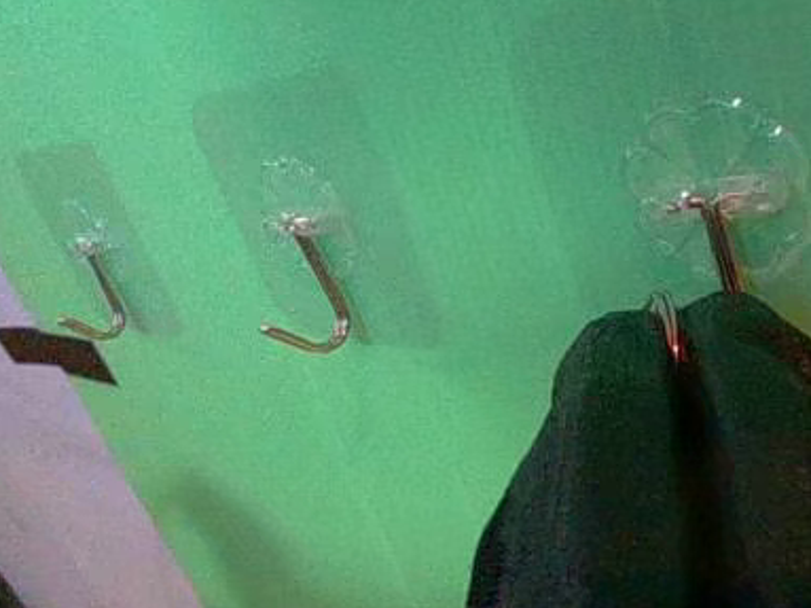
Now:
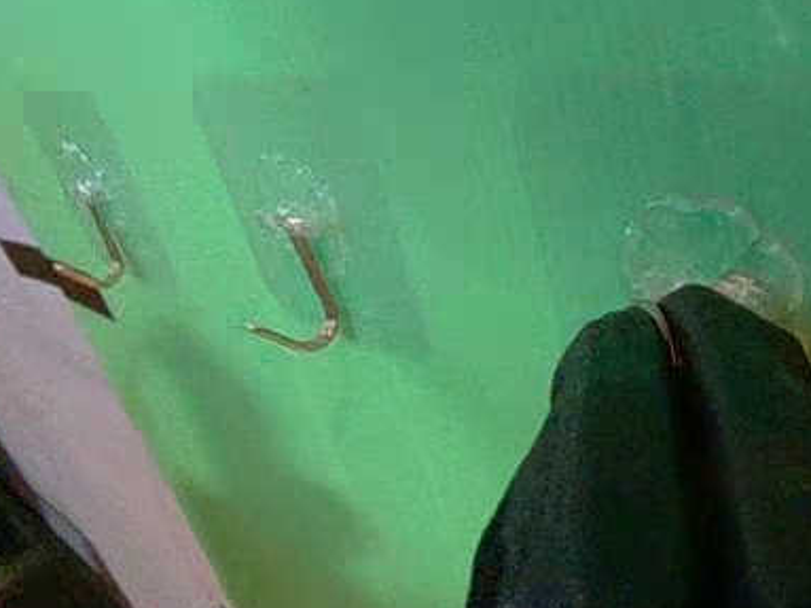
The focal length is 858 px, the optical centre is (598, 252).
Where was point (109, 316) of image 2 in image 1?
[111, 382]
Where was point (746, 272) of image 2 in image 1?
[750, 160]
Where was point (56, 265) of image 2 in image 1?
[55, 334]
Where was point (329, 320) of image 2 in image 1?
[340, 320]
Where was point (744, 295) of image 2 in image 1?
[750, 193]
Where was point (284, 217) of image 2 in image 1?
[289, 220]
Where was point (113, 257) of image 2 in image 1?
[114, 310]
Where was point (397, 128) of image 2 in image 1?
[396, 100]
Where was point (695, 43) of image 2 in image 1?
out of view
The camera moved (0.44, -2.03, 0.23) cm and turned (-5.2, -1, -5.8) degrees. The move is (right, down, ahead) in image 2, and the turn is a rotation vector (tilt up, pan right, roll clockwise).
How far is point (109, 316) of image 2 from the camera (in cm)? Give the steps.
Match in image 1: (111, 382)
Lens distortion: small
With the camera's turn undone = (111, 382) rotated by (5.2, 1, 5.8) degrees = (127, 254)
Parallax in y = 254 − 316 = -62 px
Pixels from centre = 254 − 252 = 2 px
Depth = (focal length × move down − pixels from centre × move ahead) ÷ parallax = (858 × (-2.03) − 2 × 0.23) ÷ (-62) = (-1741.74 − 0.46) ÷ (-62) = -1742.2 ÷ (-62) = 28.1 cm
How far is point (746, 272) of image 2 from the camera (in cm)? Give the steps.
Match in image 1: (750, 160)
Lens distortion: small
With the camera's turn undone = (750, 160) rotated by (5.2, 1, 5.8) degrees = (780, 97)
Parallax in y = 97 − 272 = -175 px
Pixels from centre = 97 − 252 = -155 px
Depth = (focal length × move down − pixels from centre × move ahead) ÷ parallax = (858 × (-2.03) − (-155) × 0.23) ÷ (-175) = (-1741.74 − (-35.65)) ÷ (-175) = -1706.09 ÷ (-175) = 9.7 cm
